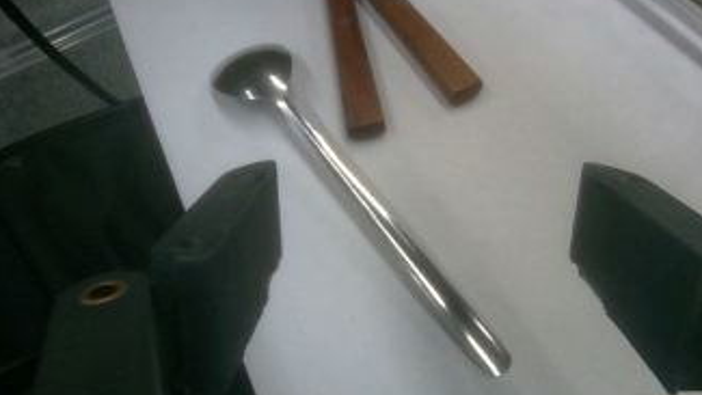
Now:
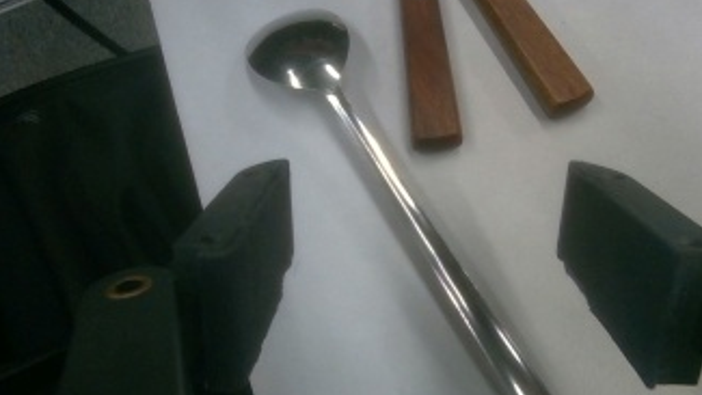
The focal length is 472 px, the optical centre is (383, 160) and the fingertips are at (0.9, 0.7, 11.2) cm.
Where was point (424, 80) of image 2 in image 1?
[354, 86]
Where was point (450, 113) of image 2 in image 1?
[374, 107]
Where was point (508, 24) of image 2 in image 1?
[415, 39]
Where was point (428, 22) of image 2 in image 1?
[354, 44]
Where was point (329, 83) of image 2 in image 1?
[277, 92]
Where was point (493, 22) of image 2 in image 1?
[404, 39]
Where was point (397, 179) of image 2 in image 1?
[339, 163]
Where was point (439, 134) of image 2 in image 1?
[366, 123]
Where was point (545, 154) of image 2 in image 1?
[451, 132]
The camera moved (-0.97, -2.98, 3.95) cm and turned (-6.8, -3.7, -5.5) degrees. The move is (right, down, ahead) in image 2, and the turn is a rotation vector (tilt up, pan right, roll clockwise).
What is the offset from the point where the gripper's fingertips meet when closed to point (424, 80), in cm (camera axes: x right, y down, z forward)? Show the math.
Same point in image 1: (354, 86)
Lens distortion: small
With the camera's turn undone = (354, 86) rotated by (6.8, 3.7, 5.5) degrees = (394, 26)
Disparity in y = 26 - 80 = -54 px
Pixels from centre = 26 - 160 = -134 px
Depth = (focal length * move down - pixels from centre * move ahead) / disparity = (472 * (-2.98) - (-134) * 3.95) / (-54) = (-1406.56 - (-529.3)) / (-54) = -877.26 / (-54) = 16.2 cm
Right of the camera = (x - centre x) * depth / focal length = (424 - 383) * 16.2 / 472 = 1.4 cm
Down from the camera = (y - centre y) * depth / focal length = (80 - 160) * 16.2 / 472 = -2.7 cm
Offset = (right, down, depth) - fingertips = (1.4, -2.7, 16.2) - (0.9, 0.7, 11.2) = (0.5, -3.4, 5.0) cm
Between the fingers? no
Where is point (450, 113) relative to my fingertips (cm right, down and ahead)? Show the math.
Same point in image 1: (374, 107)
Lens distortion: small
With the camera's turn undone = (374, 107) rotated by (6.8, 3.7, 5.5) degrees = (413, 50)
Disparity in y = 50 - 113 = -63 px
Pixels from centre = 50 - 160 = -110 px
Depth = (focal length * move down - pixels from centre * move ahead) / disparity = (472 * (-2.98) - (-110) * 3.95) / (-63) = (-1406.56 - (-434.5)) / (-63) = -972.06 / (-63) = 15.4 cm
Right of the camera = (x - centre x) * depth / focal length = (450 - 383) * 15.4 / 472 = 2.2 cm
Down from the camera = (y - centre y) * depth / focal length = (113 - 160) * 15.4 / 472 = -1.5 cm
Offset = (right, down, depth) - fingertips = (2.2, -1.5, 15.4) - (0.9, 0.7, 11.2) = (1.3, -2.2, 4.2) cm
Between the fingers? no
